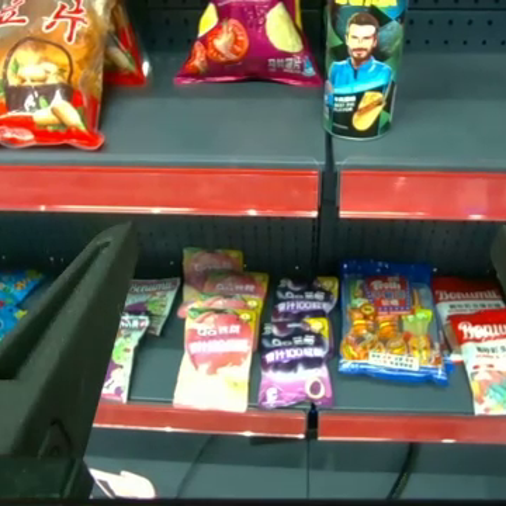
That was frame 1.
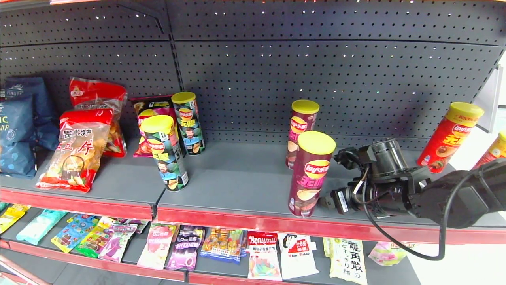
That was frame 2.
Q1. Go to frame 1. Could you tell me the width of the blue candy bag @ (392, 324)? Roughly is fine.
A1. 149 millimetres

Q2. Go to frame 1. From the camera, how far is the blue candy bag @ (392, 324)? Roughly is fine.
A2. 741 millimetres

